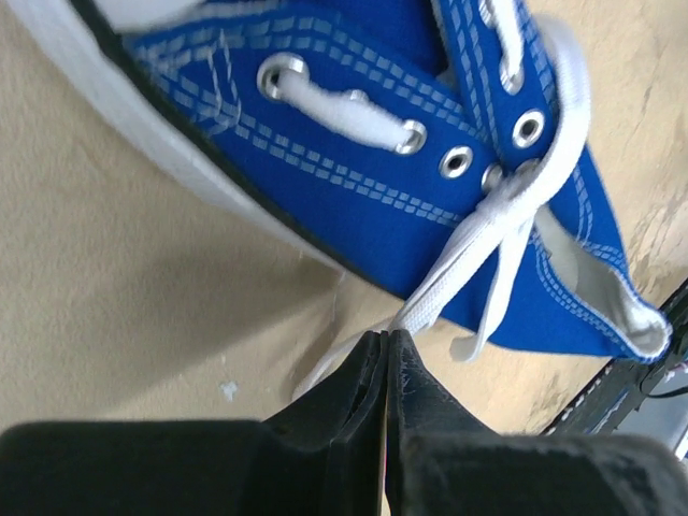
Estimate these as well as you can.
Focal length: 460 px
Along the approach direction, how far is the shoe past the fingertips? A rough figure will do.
About 1 centimeter.
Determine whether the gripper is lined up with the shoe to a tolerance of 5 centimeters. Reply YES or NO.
NO.
